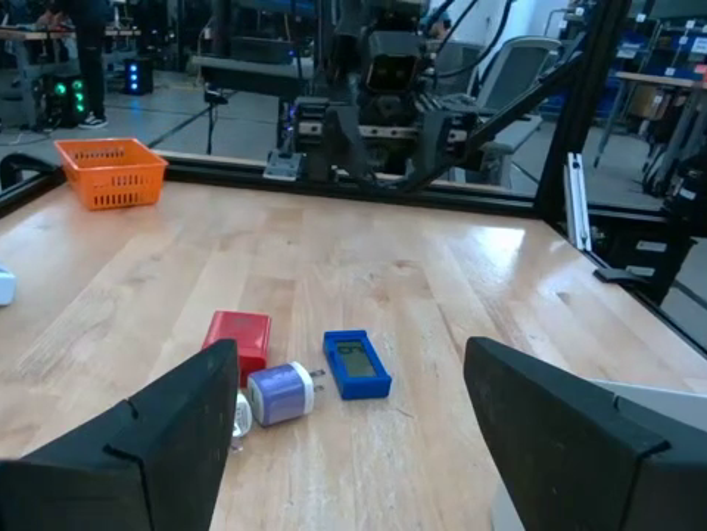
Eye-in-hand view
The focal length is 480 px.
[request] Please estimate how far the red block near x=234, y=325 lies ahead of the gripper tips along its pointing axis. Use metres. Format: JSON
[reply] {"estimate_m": 0.225}
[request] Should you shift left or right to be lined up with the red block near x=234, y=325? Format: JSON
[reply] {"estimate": "left"}
